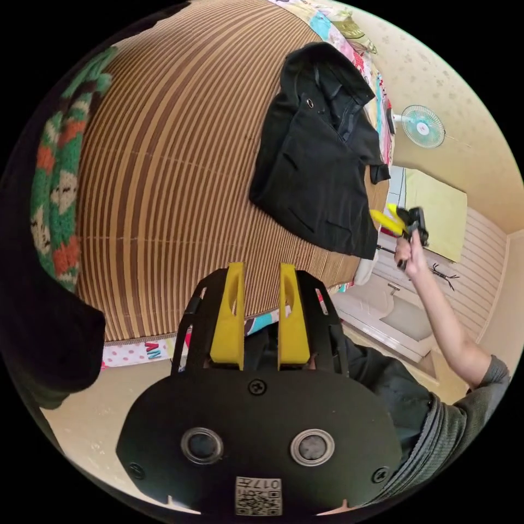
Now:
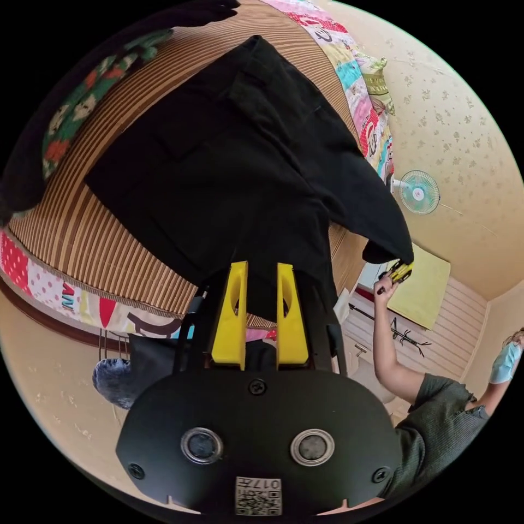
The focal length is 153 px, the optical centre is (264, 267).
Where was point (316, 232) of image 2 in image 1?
[341, 199]
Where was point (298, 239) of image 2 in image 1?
[327, 213]
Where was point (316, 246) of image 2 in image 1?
[342, 211]
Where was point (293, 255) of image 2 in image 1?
[326, 228]
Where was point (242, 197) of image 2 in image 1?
[277, 201]
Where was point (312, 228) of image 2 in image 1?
[337, 198]
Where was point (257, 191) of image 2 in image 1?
[288, 188]
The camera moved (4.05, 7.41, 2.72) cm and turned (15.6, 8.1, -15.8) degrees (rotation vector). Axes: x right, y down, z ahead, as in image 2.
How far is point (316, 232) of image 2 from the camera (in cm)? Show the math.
Match in image 1: (341, 199)
Lens distortion: too large to triangulate
Estimated depth ≈ 39.9 cm
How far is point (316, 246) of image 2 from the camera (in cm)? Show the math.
Match in image 1: (342, 211)
Lens distortion: too large to triangulate
Estimated depth ≈ 43.5 cm
